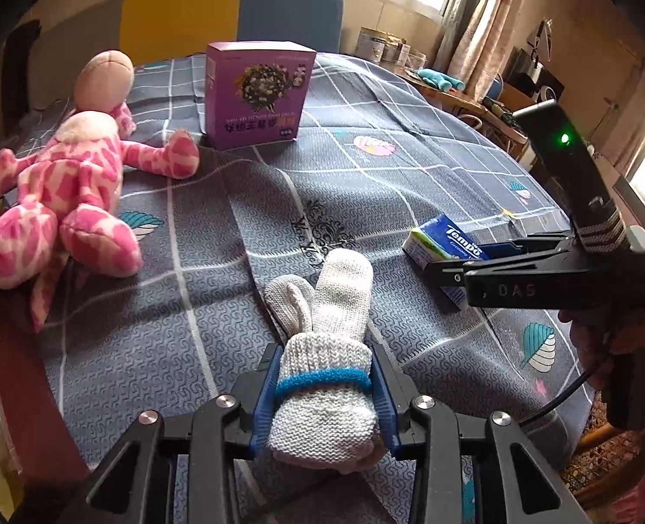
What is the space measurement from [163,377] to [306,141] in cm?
28.8

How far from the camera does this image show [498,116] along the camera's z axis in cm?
121.7

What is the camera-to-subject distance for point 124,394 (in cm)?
10.0

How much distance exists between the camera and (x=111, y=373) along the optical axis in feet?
0.343

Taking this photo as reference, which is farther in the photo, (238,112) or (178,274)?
(238,112)

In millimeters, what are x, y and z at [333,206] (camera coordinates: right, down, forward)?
(9, -45, 216)

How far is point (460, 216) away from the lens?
275mm

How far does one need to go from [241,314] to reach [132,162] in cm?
20.3

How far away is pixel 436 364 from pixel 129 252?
192 mm

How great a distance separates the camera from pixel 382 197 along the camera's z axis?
25.0cm

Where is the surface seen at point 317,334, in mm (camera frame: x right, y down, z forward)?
(-2, 29, 104)

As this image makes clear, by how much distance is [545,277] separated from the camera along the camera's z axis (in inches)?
3.62

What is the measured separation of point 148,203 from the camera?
0.187 m

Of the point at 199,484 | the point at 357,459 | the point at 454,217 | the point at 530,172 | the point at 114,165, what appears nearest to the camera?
the point at 199,484

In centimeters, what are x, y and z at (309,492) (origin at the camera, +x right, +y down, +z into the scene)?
(-0.6, 11.0, 9.2)

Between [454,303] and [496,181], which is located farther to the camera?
[496,181]

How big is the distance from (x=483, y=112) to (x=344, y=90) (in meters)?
0.932

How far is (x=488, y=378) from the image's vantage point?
132mm

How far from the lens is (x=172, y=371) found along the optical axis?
0.117 m

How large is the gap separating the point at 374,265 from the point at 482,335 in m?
0.103

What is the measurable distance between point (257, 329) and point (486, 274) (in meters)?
0.129

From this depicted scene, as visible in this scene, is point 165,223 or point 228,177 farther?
point 228,177

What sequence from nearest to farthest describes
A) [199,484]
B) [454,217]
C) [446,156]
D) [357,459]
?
[199,484] → [357,459] → [454,217] → [446,156]
